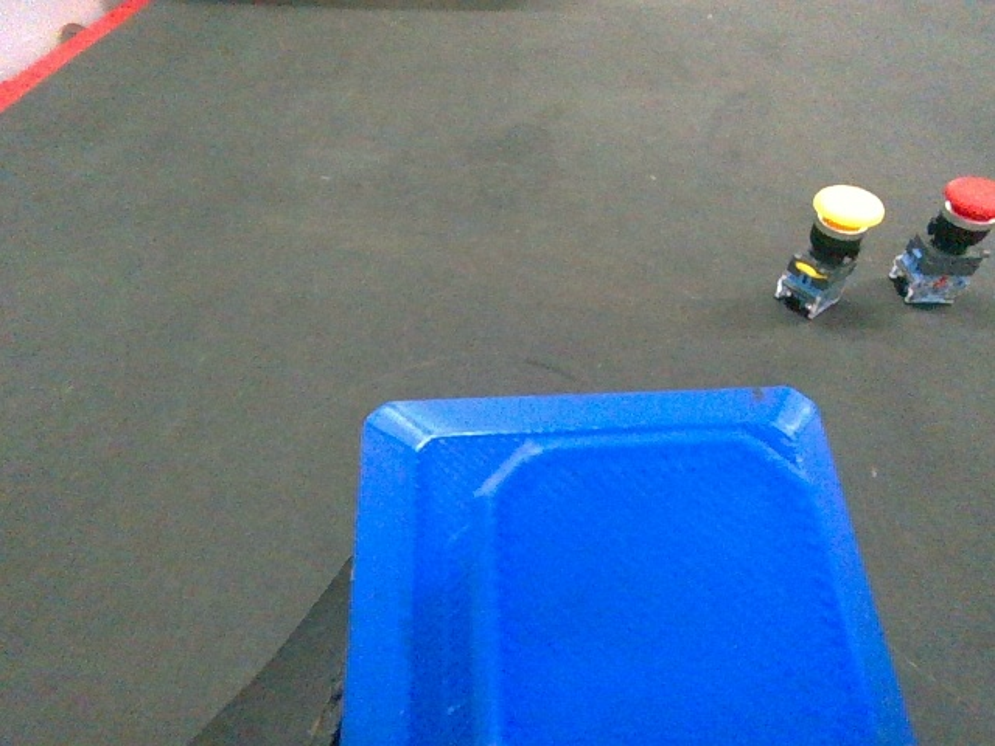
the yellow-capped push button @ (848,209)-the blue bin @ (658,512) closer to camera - the blue bin
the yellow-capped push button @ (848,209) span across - 3.9 centimetres
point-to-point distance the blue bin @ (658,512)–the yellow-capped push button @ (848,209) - 37.5 centimetres
